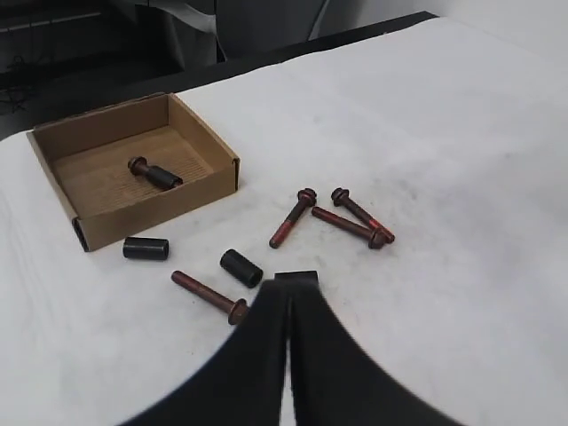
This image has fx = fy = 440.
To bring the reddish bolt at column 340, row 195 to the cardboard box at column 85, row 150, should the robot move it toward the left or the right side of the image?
left

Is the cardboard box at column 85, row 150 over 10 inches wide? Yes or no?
no

